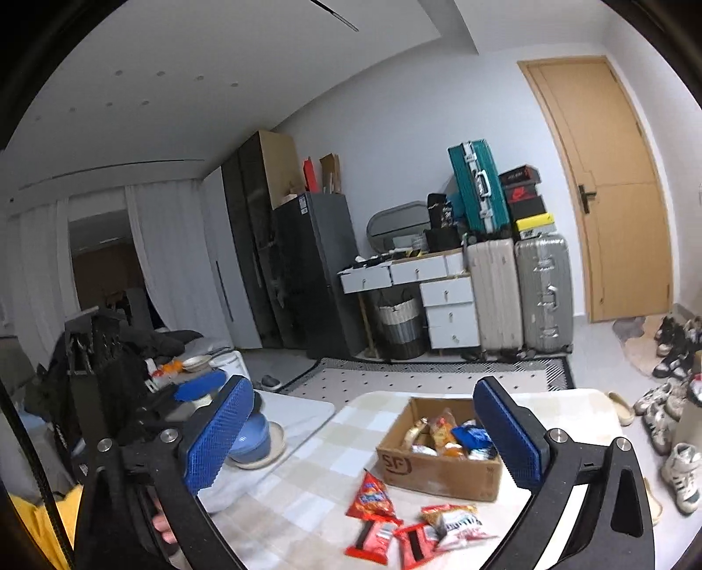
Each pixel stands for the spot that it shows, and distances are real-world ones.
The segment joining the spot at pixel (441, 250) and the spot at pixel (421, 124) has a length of 49.2 inches.
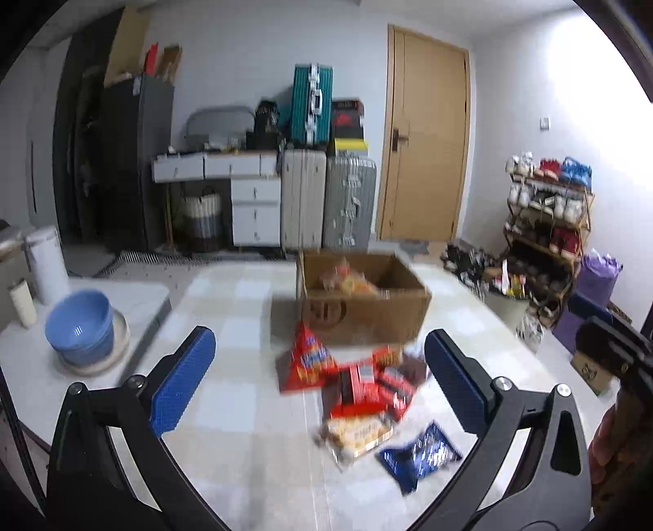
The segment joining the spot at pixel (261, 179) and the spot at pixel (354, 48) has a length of 70.6 inches.
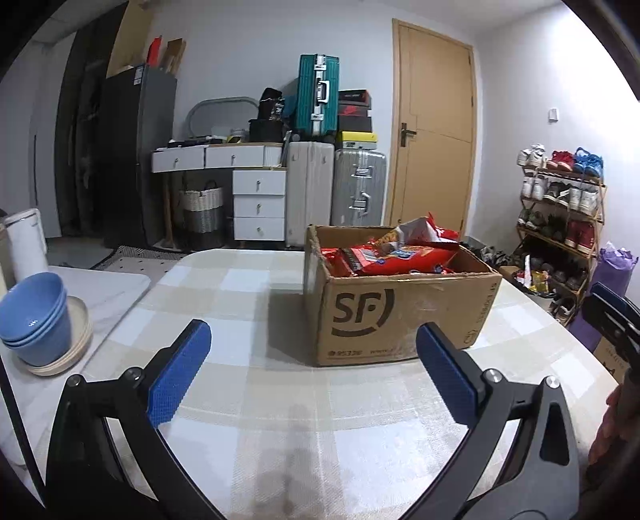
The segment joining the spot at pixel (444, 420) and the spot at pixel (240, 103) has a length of 94.1 inches.
